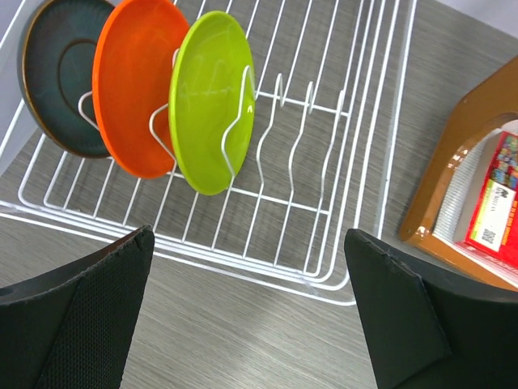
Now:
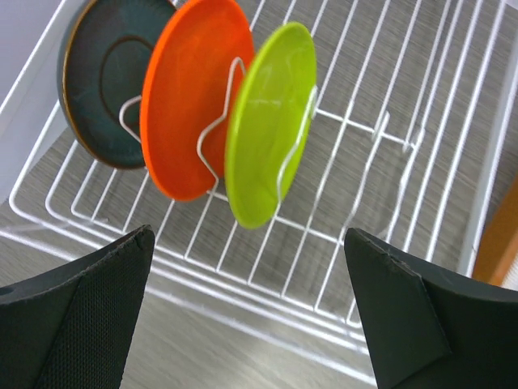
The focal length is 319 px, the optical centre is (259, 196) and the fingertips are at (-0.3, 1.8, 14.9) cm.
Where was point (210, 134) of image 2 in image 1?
[161, 118]
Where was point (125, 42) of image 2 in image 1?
[77, 44]
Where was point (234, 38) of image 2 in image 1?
[172, 32]
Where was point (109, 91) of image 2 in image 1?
[69, 89]
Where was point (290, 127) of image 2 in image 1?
[232, 105]
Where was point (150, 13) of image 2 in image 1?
[98, 17]
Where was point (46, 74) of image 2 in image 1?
[8, 78]
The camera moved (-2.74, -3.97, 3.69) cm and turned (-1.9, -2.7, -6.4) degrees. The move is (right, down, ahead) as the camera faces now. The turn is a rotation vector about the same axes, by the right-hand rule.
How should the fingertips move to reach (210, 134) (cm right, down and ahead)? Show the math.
Same point in image 1: (161, 118)
Lens distortion: small
Corrected for the turn = (161, 118) rotated by (1.9, 2.7, 6.4) degrees = (186, 98)
Shift in y = 98 - 134 = -36 px
Pixels from centre = 98 - 196 = -98 px
Depth = (focal length × move down - pixels from centre × move ahead) / shift = (319 × (-3.97) - (-98) × 3.69) / (-36) = (-1266.43 - (-361.62)) / (-36) = -904.81 / (-36) = 25.1 cm
Right of the camera = (x - centre x) × depth / focal length = (210 - 259) × 25.1 / 319 = -3.9 cm
Down from the camera = (y - centre y) × depth / focal length = (134 - 196) × 25.1 / 319 = -4.9 cm
From the fingertips = (right, down, depth) - fingertips = (-3.9, -4.9, 25.1) - (-0.3, 1.8, 14.9) = (-3.6, -6.7, 10.2) cm
Between the fingers? no
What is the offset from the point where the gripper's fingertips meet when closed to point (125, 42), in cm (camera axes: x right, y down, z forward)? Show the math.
Same point in image 1: (77, 44)
Lens distortion: small
Corrected for the turn = (77, 44) rotated by (1.9, 2.7, 6.4) degrees = (112, 16)
Shift in y = 16 - 42 = -26 px
Pixels from centre = 16 - 196 = -180 px
Depth = (focal length × move down - pixels from centre × move ahead) / shift = (319 × (-3.97) - (-180) × 3.69) / (-26) = (-1266.43 - (-664.2)) / (-26) = -602.23 / (-26) = 23.2 cm
Right of the camera ≈ -9.9 cm
Down from the camera ≈ -11.4 cm
From the fingertips = (right, down, depth) - fingertips = (-9.9, -11.4, 23.2) - (-0.3, 1.8, 14.9) = (-9.6, -13.2, 8.3) cm
Between the fingers? no
